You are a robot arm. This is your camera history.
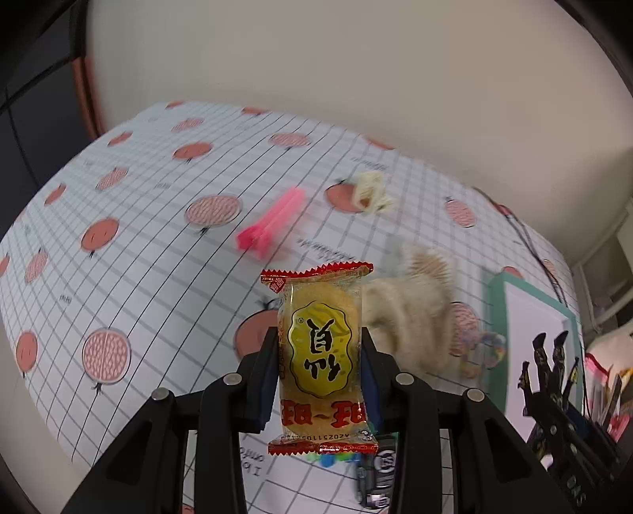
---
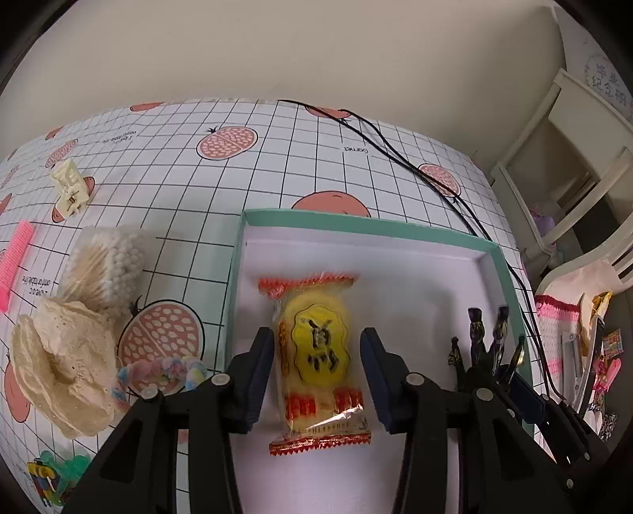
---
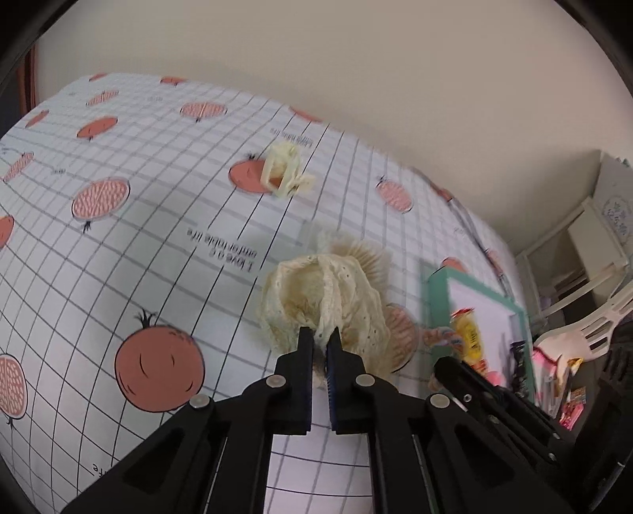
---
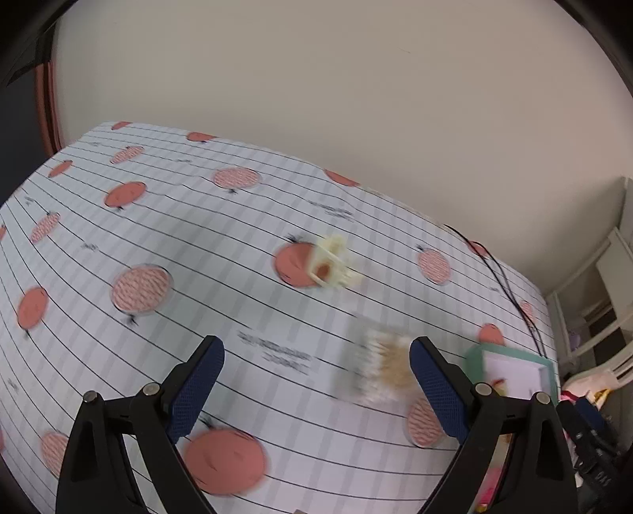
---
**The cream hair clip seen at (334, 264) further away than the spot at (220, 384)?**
Yes.

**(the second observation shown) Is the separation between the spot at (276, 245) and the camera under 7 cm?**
No.

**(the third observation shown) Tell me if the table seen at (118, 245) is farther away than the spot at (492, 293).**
No.

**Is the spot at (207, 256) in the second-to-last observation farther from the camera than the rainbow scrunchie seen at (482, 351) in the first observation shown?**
No.

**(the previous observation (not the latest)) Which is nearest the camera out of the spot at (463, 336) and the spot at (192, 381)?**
The spot at (192, 381).

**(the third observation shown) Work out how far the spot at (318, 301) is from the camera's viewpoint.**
11.9 cm.

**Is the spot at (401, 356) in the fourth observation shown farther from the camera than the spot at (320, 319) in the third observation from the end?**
Yes.

